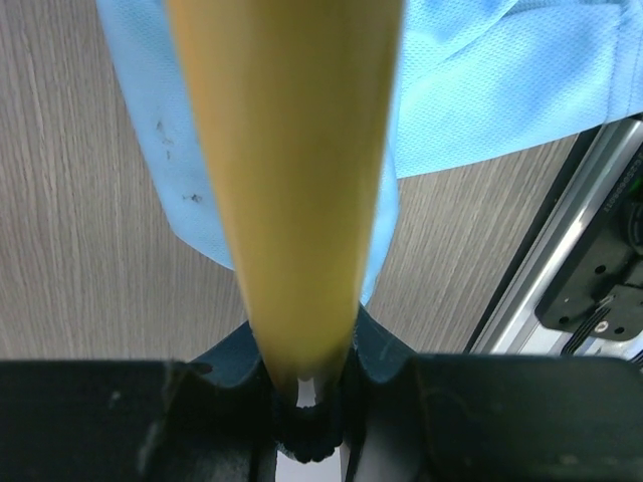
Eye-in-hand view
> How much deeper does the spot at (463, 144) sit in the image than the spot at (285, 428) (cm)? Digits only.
9.6
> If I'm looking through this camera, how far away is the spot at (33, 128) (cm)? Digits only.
19.7
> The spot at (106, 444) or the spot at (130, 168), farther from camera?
spot at (130, 168)
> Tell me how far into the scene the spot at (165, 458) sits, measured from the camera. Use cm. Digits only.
3.0
